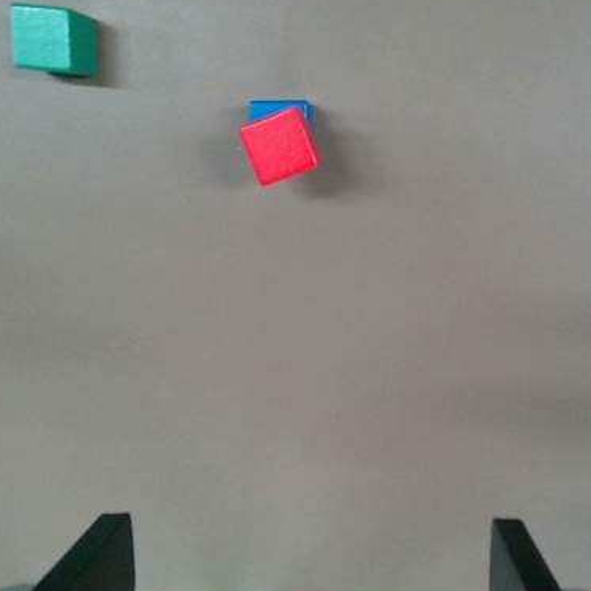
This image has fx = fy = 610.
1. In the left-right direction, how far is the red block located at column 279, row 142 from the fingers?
0.048m to the left
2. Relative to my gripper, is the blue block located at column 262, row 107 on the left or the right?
Left
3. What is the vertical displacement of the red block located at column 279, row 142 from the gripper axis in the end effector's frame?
0.154m up
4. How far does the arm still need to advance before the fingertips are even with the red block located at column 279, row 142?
About 0.334m
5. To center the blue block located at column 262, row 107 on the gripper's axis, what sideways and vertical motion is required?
0.067m to the left, 0.190m up
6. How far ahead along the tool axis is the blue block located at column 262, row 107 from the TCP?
About 0.377m
